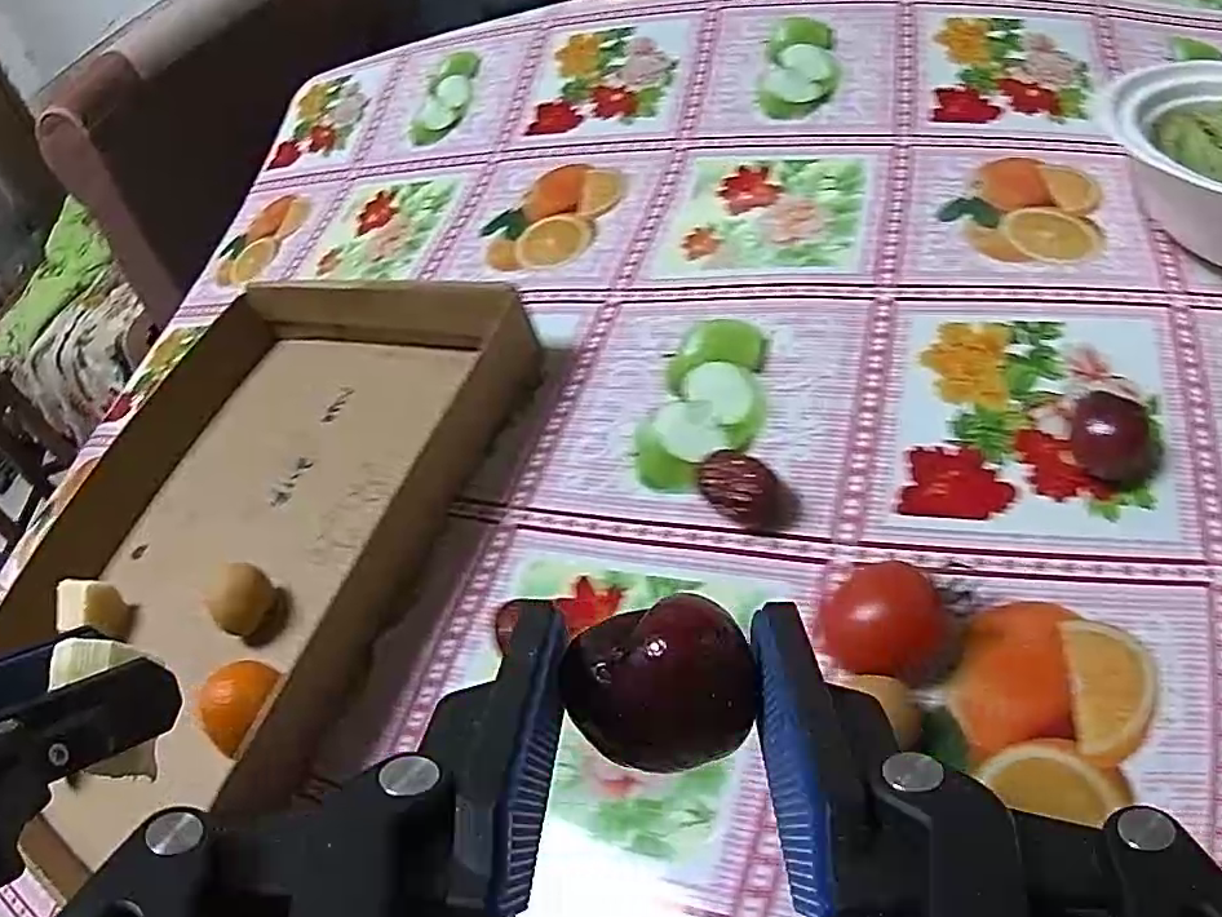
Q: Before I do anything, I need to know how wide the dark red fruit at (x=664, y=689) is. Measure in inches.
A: It measures about 1.1 inches.
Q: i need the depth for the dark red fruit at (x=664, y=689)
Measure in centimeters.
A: Approximately 10.4 centimeters.
